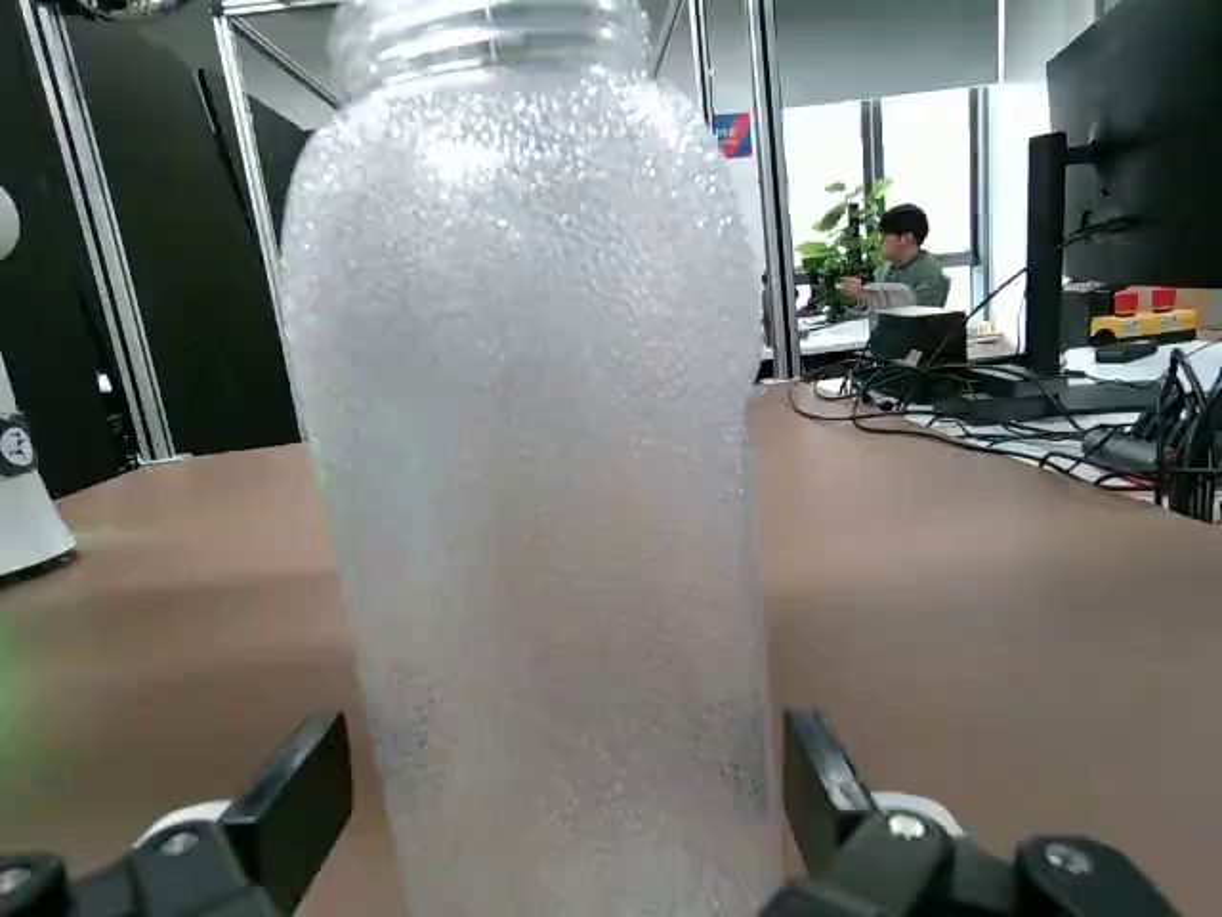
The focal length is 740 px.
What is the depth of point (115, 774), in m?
0.347
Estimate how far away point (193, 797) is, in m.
0.323
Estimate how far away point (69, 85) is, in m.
1.211
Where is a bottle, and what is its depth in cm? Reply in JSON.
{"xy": [543, 480], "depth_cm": 11.3}
